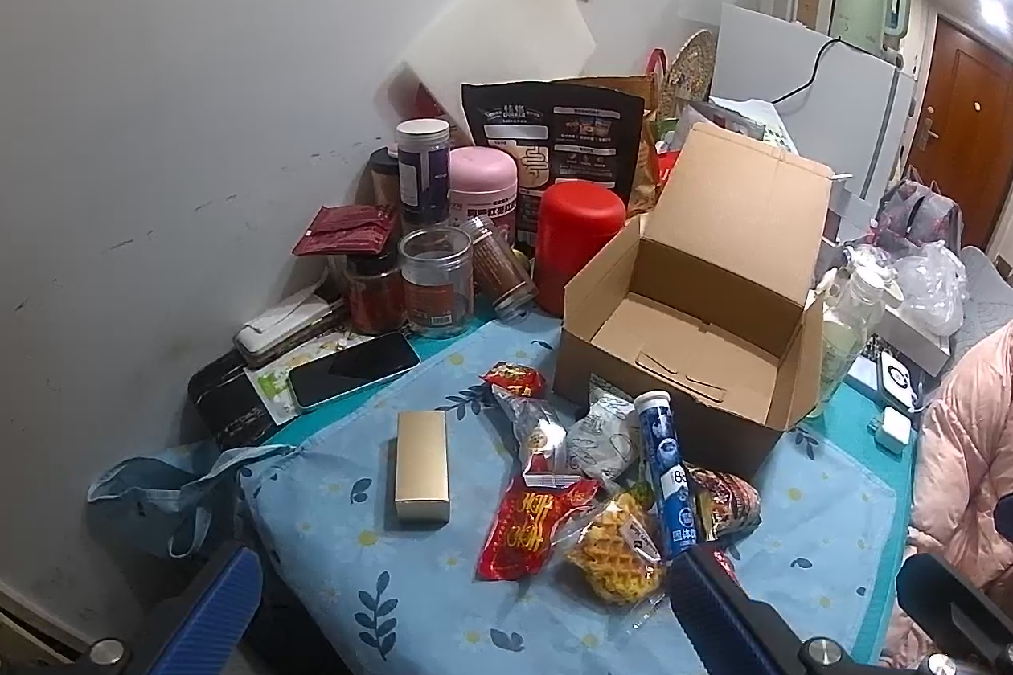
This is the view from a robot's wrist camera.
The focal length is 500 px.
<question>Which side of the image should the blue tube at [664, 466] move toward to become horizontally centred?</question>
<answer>left</answer>
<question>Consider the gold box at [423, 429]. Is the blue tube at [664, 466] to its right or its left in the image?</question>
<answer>right</answer>
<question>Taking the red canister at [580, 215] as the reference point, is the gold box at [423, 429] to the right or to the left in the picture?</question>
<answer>left</answer>
